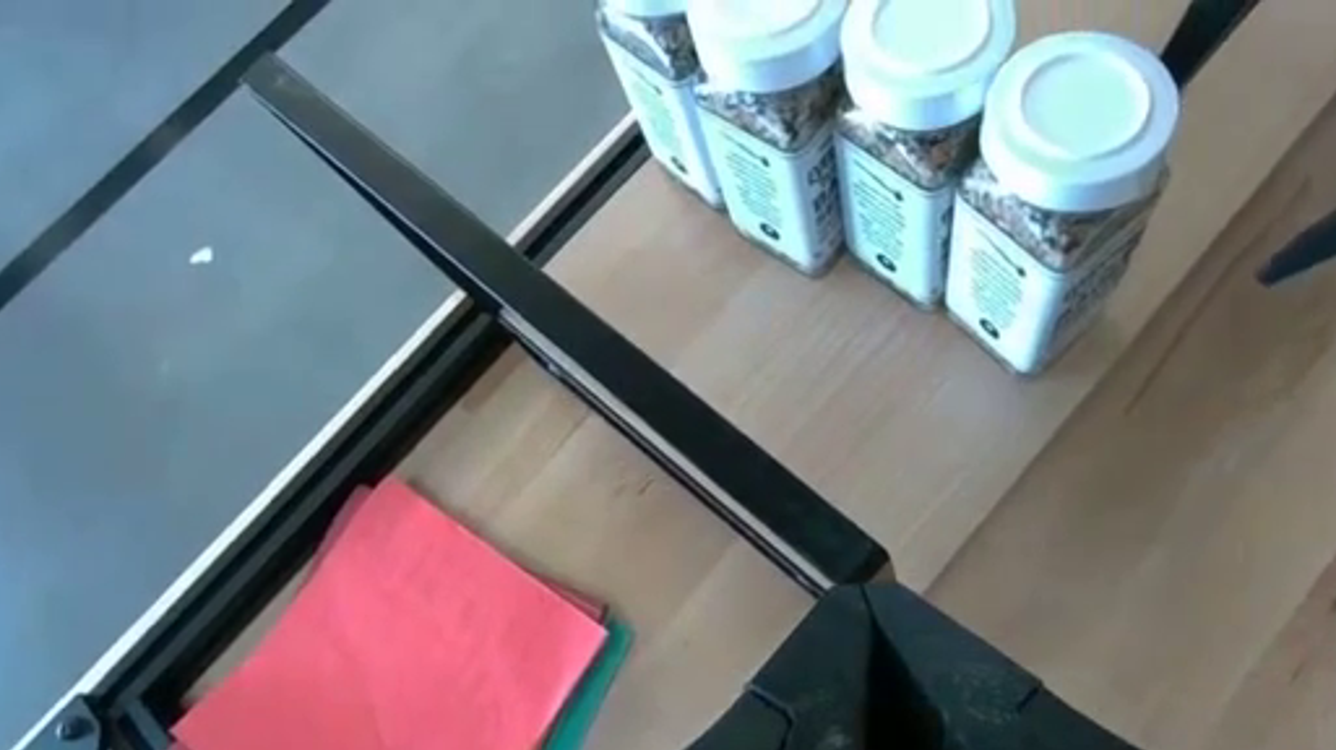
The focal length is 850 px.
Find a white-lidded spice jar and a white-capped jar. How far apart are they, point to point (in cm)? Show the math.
White-lidded spice jar: at (1058, 194), depth ≈ 19.5 cm
White-capped jar: at (766, 42), depth ≈ 21.8 cm
Difference across the image ≈ 8.3 cm
Depth difference = 21.8 - 19.5 = 2.3 cm
Straight-line distance = sqrt(difference across the image^2 + depth difference^2) = sqrt(8.3^2 + 2.3^2) = 8.6 cm
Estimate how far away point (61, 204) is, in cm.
156.7
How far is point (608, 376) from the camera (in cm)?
16.5
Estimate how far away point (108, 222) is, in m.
1.54
